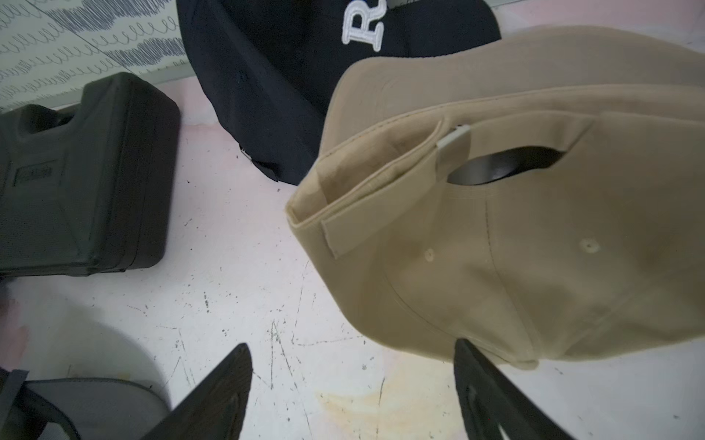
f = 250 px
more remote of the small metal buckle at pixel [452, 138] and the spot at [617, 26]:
the spot at [617, 26]
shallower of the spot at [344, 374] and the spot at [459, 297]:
the spot at [459, 297]
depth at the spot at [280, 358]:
0.214 m
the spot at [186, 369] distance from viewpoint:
0.238 m
